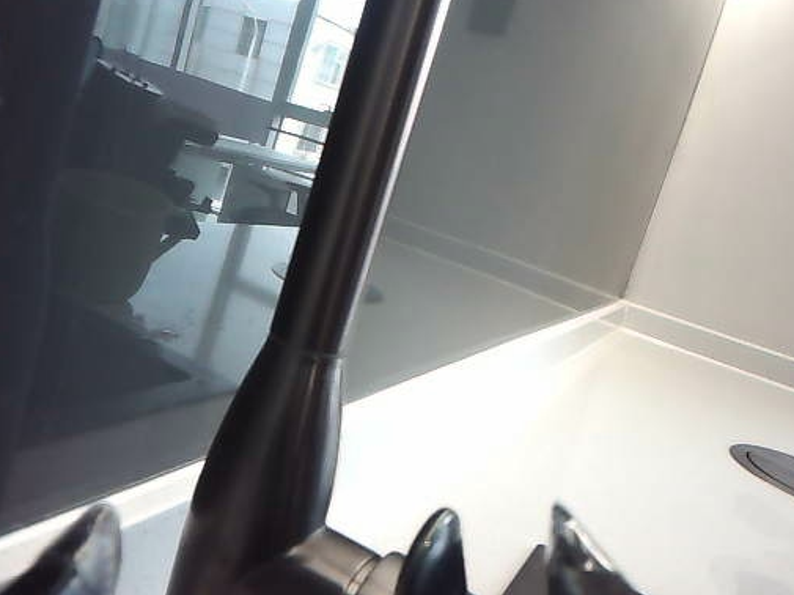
<question>how far r the fingers from the spout at pixel (356, 181)</question>
<answer>124 mm.</answer>
